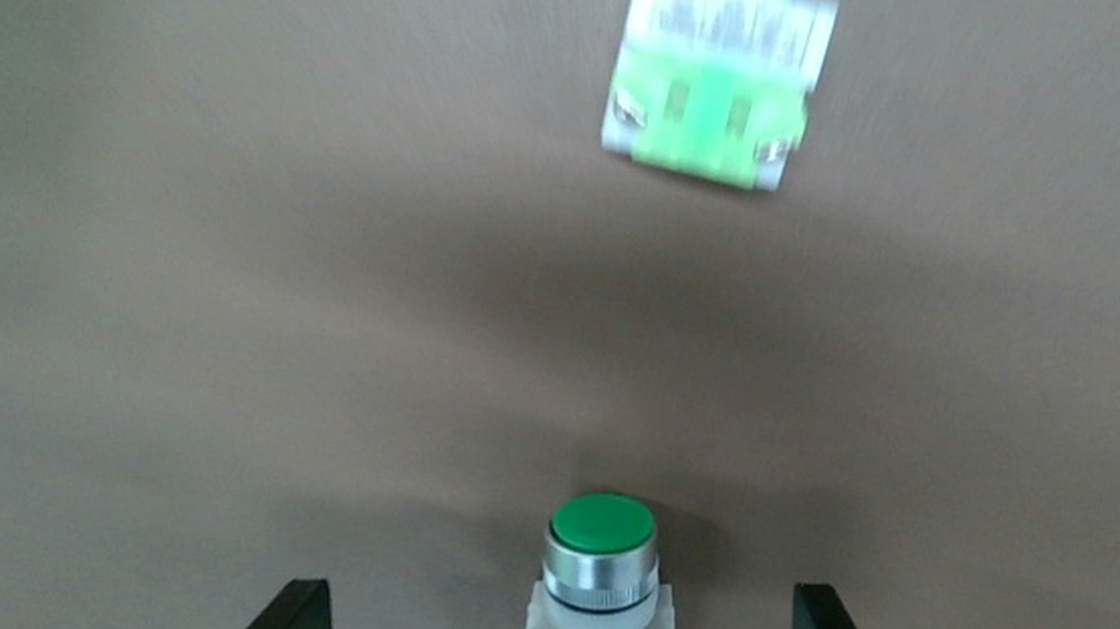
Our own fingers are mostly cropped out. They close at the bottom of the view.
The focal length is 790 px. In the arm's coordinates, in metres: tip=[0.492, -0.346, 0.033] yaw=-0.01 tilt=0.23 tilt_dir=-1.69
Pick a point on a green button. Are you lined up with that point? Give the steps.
Green button: at (596, 523)
Where the gripper would land: (572, 533)
Offset right in the image ≈ 0.006 m
Offset up in the image ≈ 0.000 m
Image right, in the arm's axes = (cos(yaw), sin(yaw)) = (cos(-0.01), sin(-0.01)) = (1.000, -0.010)
Image up, in the arm's axes = (-sin(yaw), cos(yaw)) = (0.010, 1.000)
Move = offset right · image right + offset up · image up = 0.006 · (1.000, -0.010) + 0.000 · (0.010, 1.000) = (0.006, 0.000) m
New position = tip + move = (0.492, -0.346) + (0.006, 0.000) = (0.498, -0.346) m
Distance to move = √(0.006² + 0.000²) = 0.006 m
Lined up (within 0.02 m)? 0.006 < 0.02, so yes
